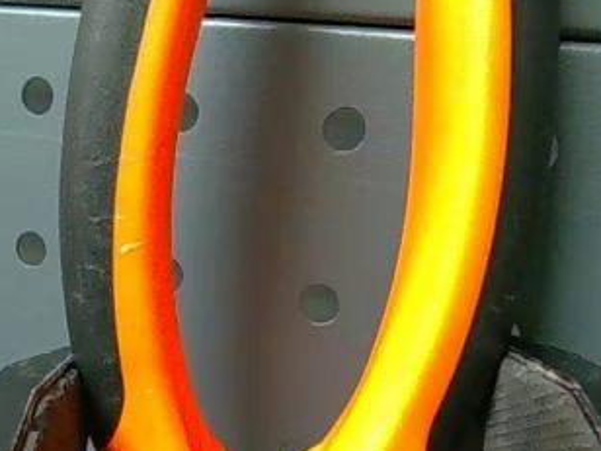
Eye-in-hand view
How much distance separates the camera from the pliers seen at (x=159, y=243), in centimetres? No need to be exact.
Close to 8 centimetres.
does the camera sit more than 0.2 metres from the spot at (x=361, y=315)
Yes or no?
no
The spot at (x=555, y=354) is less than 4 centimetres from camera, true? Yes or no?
no
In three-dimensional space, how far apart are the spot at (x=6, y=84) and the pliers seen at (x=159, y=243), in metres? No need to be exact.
roughly 0.05 metres
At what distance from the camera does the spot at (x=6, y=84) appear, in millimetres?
Roughly 117 millimetres.
